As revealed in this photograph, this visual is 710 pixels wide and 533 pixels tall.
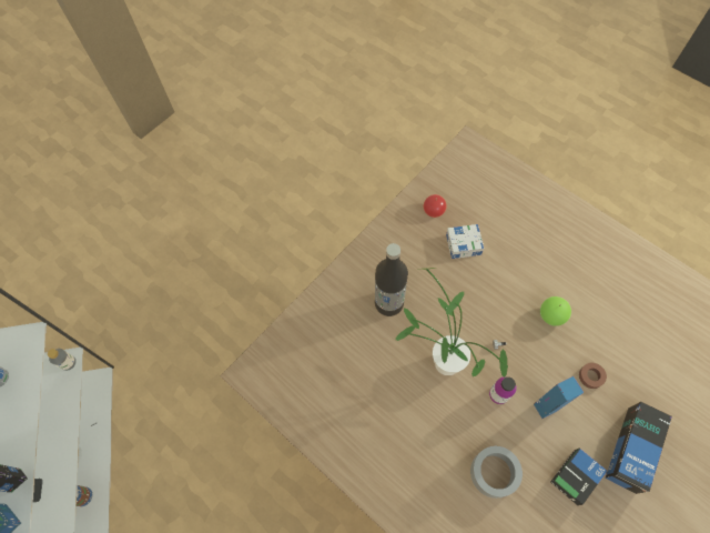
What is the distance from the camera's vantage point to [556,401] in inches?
48.94

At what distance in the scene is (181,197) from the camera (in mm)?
2592

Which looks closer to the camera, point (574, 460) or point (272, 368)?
point (574, 460)

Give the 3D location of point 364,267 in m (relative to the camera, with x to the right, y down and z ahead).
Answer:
(0.025, 0.001, 1.547)

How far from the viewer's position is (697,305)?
1.477 meters

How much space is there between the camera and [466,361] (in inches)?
53.03

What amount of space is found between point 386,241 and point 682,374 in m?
0.803

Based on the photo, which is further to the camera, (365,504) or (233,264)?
(233,264)

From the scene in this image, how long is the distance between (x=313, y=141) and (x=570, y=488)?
6.298 ft

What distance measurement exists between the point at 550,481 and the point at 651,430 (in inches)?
9.79

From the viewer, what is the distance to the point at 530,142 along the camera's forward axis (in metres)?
2.677

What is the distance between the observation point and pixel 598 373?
1.399 metres

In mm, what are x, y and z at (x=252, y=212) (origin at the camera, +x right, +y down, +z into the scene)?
(-453, -238, 2549)

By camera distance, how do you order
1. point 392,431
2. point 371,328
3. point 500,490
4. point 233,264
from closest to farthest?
1. point 500,490
2. point 392,431
3. point 371,328
4. point 233,264

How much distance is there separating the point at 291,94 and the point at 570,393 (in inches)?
83.34

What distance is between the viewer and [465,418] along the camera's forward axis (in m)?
1.369

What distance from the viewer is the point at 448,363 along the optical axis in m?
1.346
